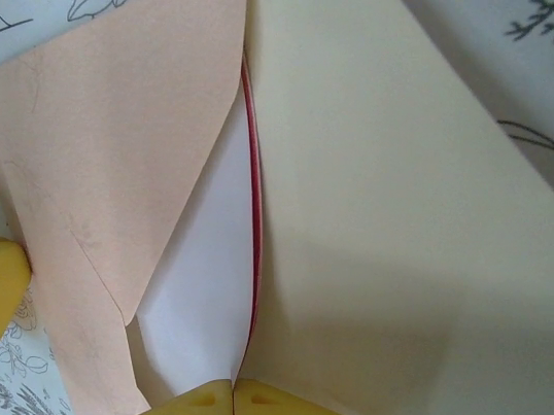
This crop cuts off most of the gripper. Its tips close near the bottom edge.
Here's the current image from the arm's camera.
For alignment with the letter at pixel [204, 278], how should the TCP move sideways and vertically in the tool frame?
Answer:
Shift it 0.6 centimeters left and 2.5 centimeters up.
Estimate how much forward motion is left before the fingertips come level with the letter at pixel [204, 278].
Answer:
1.3 centimeters ahead.
